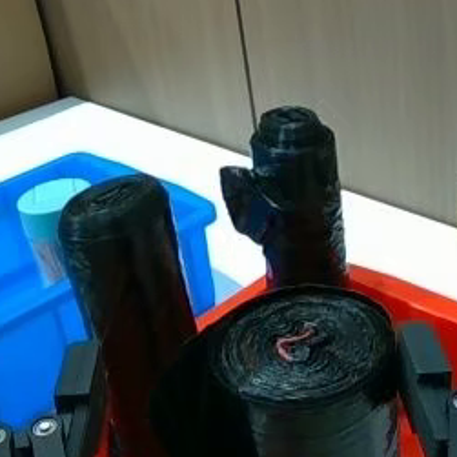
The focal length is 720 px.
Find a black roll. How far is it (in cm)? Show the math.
Position in the image: (283, 201)
Edges: (226, 202), (339, 193)
Size in pixels = √((339 - 226)² + (202 - 193)²) = 113 px
Actual size ≈ 5.2 cm
Depth = focal length × actual size / size in pixels = 720 × 5.2 / 113 = 33.1 cm
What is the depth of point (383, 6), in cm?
51.8
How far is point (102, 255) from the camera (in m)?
0.253
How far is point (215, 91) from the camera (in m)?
0.716
